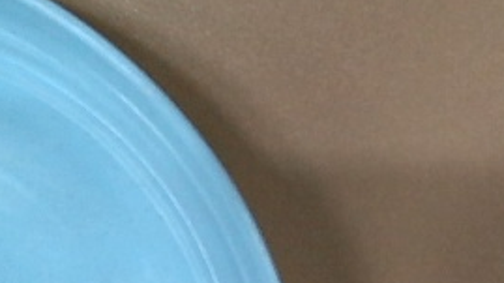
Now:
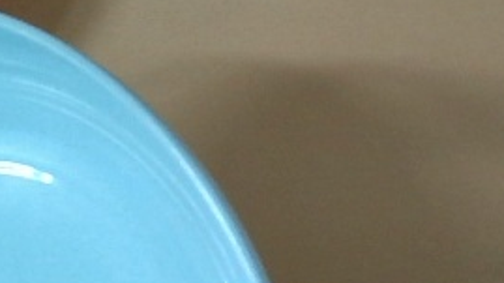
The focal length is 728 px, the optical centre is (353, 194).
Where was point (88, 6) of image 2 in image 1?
out of view
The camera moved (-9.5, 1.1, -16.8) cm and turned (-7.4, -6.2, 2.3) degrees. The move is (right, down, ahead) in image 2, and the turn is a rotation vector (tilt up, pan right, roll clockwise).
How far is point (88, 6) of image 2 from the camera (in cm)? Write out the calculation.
Match in image 1: out of view, so can't triangulate
Depth by eye ≈ 33.4 cm
